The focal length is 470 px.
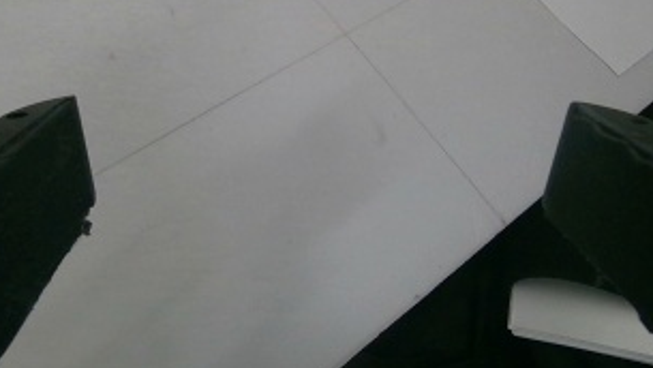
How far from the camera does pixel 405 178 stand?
19.4 centimetres

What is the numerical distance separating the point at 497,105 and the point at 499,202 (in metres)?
0.05

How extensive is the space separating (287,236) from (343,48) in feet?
0.29

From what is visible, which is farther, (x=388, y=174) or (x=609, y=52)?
(x=609, y=52)

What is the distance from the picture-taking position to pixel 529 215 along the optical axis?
223 mm

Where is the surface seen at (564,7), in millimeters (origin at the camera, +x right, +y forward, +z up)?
(122, 244, 91)

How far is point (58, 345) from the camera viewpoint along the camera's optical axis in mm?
147

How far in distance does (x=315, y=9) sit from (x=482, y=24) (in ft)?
0.27

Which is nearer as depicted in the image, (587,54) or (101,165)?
(101,165)

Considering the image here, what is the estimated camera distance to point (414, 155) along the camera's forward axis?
19.9cm

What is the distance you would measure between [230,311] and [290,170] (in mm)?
58

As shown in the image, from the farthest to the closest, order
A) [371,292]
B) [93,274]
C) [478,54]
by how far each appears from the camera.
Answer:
[478,54], [371,292], [93,274]

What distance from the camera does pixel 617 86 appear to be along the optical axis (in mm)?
234

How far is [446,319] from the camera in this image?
0.21 metres

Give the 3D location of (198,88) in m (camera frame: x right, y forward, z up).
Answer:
(-0.053, 0.187, 0.039)

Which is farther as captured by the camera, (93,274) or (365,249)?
(365,249)

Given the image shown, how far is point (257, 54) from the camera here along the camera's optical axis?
0.20 m

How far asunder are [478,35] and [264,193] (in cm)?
13.2

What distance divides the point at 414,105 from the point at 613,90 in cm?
10.3

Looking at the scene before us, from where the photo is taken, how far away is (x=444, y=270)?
185 mm

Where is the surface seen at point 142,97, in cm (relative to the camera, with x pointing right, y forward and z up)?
(-7.4, 18.0, 3.5)

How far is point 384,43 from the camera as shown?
0.701 feet

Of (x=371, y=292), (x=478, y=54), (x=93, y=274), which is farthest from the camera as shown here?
(x=478, y=54)
